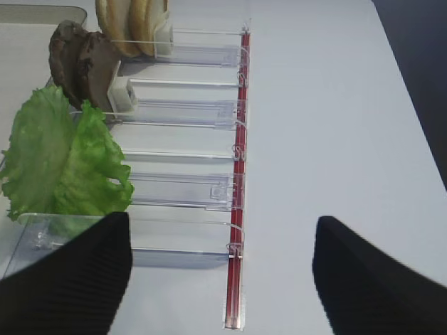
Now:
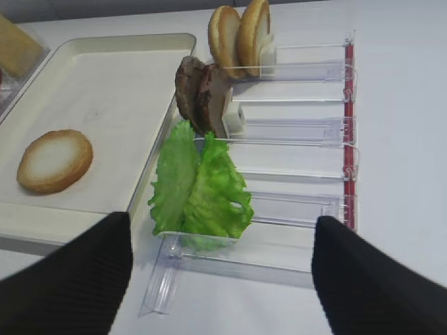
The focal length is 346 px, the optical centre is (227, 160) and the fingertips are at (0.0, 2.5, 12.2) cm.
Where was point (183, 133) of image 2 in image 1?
[52, 99]
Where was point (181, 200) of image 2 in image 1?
[50, 179]
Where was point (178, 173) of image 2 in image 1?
[43, 145]
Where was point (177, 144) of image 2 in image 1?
[42, 110]
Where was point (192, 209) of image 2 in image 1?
[64, 190]
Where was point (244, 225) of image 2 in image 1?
[124, 204]
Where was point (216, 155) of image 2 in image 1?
[90, 124]
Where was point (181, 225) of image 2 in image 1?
[51, 210]
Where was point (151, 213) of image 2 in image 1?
[4, 190]
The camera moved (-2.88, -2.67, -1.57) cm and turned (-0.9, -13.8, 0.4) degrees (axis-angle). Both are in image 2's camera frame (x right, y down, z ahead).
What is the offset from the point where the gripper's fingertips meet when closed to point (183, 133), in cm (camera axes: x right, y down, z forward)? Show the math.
In image 1: (52, 99)
Lens distortion: small
With the camera's turn undone = (52, 99) rotated by (0.9, 13.8, -0.4) degrees = (146, 100)
Shift in x = 146 - 183 = -37 px
Pixels from centre = 146 - 227 = -81 px
Depth = (focal length * move right - pixels from centre * move ahead) / shift = (346 * (-2.88) - (-81) * (-1.57)) / (-37) = (-996.48 - 127.17) / (-37) = -1123.65 / (-37) = 30.4 cm
Right of the camera = (x - centre x) * depth / focal length = (183 - 227) * 30.4 / 346 = -3.9 cm
Down from the camera = (y - centre y) * depth / focal length = (133 - 160) * 30.4 / 346 = -2.4 cm
Offset = (right, down, depth) - fingertips = (-3.9, -2.4, 30.4) - (0.0, 2.5, 12.2) = (-3.9, -4.9, 18.2) cm
Between the fingers? no
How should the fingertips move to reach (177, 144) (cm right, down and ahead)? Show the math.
In image 1: (42, 110)
Lens distortion: small
With the camera's turn undone = (42, 110) rotated by (0.9, 13.8, -0.4) degrees = (138, 110)
Shift in x = 138 - 177 = -39 px
Pixels from centre = 138 - 227 = -89 px
Depth = (focal length * move right - pixels from centre * move ahead) / shift = (346 * (-2.88) - (-89) * (-1.57)) / (-39) = (-996.48 - 139.73) / (-39) = -1136.21 / (-39) = 29.1 cm
Right of the camera = (x - centre x) * depth / focal length = (177 - 227) * 29.1 / 346 = -4.2 cm
Down from the camera = (y - centre y) * depth / focal length = (144 - 160) * 29.1 / 346 = -1.3 cm
Offset = (right, down, depth) - fingertips = (-4.2, -1.3, 29.1) - (0.0, 2.5, 12.2) = (-4.2, -3.8, 16.9) cm
Between the fingers? no
